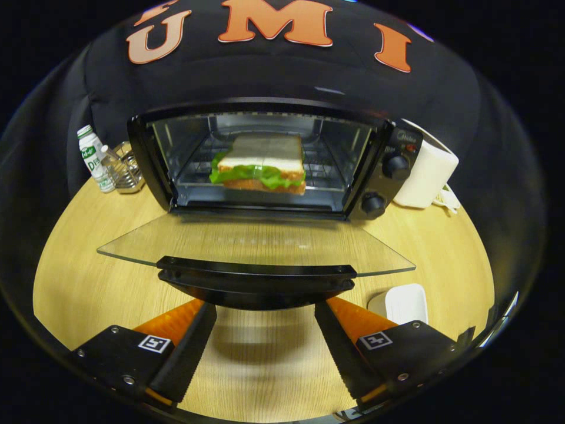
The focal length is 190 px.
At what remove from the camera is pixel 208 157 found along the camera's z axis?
29.3 cm

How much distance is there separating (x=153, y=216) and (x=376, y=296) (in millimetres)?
346

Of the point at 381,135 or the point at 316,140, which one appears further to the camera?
the point at 316,140

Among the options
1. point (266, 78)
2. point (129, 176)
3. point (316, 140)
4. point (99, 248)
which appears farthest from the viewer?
point (266, 78)

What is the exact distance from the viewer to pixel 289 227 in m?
0.27

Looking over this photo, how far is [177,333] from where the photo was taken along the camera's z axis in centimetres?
7.5

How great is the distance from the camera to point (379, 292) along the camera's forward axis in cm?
20.6

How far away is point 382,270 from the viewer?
23.1cm

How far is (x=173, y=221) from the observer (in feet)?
0.85

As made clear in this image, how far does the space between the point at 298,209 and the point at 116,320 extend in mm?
299

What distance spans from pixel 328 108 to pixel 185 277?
0.18 meters

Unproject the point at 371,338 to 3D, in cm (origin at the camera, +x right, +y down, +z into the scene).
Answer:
(4.6, 6.9, 6.6)

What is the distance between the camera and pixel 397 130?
5.79 inches

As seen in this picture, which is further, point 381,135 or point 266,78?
point 266,78

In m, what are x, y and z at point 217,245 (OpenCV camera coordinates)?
(-0.084, 0.050, 0.237)

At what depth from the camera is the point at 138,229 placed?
0.783 ft

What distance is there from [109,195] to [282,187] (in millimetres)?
373

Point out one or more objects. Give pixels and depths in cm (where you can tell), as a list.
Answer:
- white dish (401, 304): 15.7 cm
- lowered glass door (256, 244)
